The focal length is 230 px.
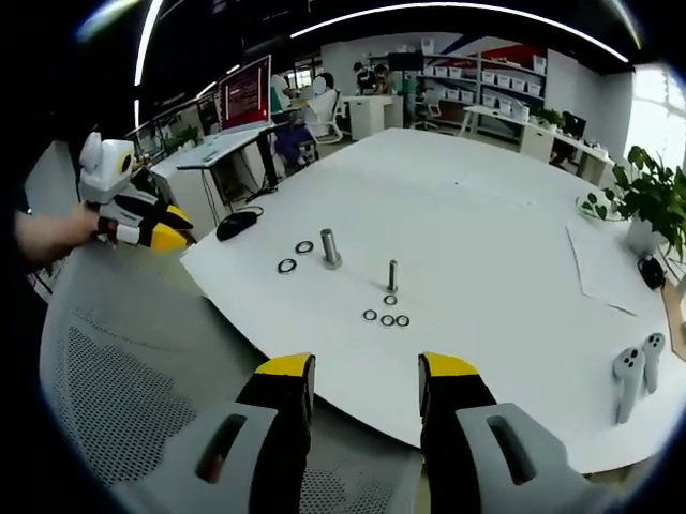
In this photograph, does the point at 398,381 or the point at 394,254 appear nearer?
the point at 398,381

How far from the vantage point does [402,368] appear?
24.1cm

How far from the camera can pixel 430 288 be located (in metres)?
0.322

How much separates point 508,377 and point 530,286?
0.168m

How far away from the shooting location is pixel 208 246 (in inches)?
18.21

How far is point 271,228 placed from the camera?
0.477 m

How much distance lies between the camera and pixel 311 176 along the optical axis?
66.5cm

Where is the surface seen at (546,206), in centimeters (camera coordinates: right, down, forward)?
(53.6, -14.4, 46.3)

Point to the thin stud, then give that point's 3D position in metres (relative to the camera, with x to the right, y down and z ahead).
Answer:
[392, 275], at (0.048, 0.025, 0.300)

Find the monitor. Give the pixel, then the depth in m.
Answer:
(244, 94), 0.558 m

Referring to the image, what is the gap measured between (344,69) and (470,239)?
17.421ft

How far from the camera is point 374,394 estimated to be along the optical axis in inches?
8.74

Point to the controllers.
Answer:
(632, 375)

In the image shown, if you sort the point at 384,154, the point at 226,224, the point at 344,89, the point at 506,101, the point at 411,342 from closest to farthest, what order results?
the point at 411,342, the point at 226,224, the point at 384,154, the point at 506,101, the point at 344,89

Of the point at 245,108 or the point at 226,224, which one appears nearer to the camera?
the point at 226,224

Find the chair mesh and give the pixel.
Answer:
(118, 407)

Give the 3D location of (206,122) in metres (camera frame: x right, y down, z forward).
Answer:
(-3.288, -2.943, 3.496)

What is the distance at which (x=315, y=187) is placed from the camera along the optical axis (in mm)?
598

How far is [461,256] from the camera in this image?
362mm

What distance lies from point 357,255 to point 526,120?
307.4 centimetres

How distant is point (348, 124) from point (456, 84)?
2570 mm
